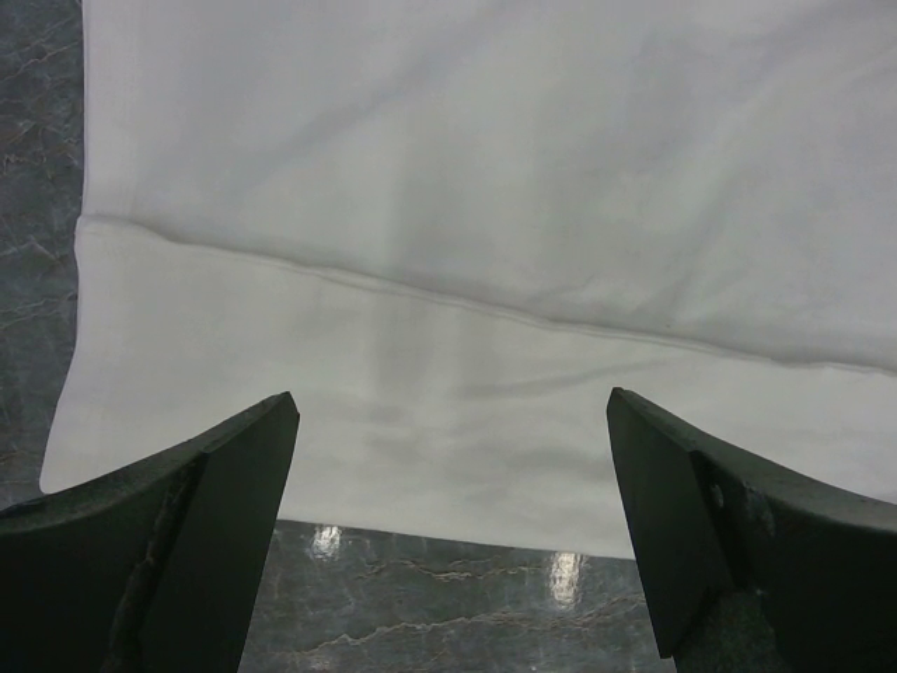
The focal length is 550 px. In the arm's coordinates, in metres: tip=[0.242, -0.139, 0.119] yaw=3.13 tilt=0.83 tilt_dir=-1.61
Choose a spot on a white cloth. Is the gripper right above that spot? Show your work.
White cloth: at (655, 168)
Spot straight below the gripper: (445, 368)
Offset right in the image ≈ 0.096 m
Offset up in the image ≈ 0.091 m
Image right, in the arm's axes = (cos(yaw), sin(yaw)) = (cos(3.13), sin(3.13)) = (-1.000, 0.012)
Image up, in the arm's axes = (-sin(yaw), cos(yaw)) = (-0.012, -1.000)
Move = offset right * image right + offset up * image up = 0.096 * (-1.000, 0.012) + 0.091 * (-0.012, -1.000) = (-0.097, -0.090) m
Goal = tip + move = (0.242, -0.139) + (-0.097, -0.090) = (0.145, -0.229) m
Length of the move = sqrt((-0.097)^2 + (-0.090)^2) = 0.132 m
Lined up (within 0.02 m)? 0.132 >= 0.02, so no
